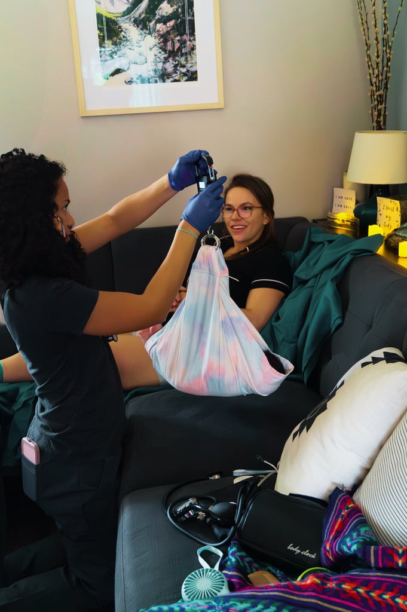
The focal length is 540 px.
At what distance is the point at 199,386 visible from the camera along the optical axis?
1.58m

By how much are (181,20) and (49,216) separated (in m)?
1.44

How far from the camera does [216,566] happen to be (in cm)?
105

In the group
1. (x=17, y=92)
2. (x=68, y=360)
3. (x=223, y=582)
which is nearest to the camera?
(x=223, y=582)

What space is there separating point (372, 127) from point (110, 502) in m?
2.00

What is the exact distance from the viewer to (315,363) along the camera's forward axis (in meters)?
1.83

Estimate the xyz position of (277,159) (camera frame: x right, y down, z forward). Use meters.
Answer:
(0.34, -0.68, 2.50)

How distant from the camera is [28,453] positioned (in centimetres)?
144

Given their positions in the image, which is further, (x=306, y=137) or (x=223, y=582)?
(x=306, y=137)

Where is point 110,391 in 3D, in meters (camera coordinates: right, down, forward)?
(-0.25, 0.23, 1.46)

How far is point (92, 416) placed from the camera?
1424 mm

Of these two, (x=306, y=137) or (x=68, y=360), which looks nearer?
(x=68, y=360)

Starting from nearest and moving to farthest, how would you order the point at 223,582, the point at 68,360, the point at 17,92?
the point at 223,582 < the point at 68,360 < the point at 17,92

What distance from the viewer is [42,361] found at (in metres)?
1.32

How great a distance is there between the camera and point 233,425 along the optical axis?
5.38ft

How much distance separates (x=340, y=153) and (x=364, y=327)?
123 centimetres

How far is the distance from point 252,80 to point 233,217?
661 mm

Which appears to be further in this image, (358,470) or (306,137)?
(306,137)

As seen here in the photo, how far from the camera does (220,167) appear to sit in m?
2.47

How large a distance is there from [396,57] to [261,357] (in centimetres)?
164

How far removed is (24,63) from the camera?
223 centimetres

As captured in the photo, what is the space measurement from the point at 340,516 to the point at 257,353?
585 mm

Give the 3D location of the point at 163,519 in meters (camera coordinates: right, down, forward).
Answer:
(-0.09, 0.49, 1.26)
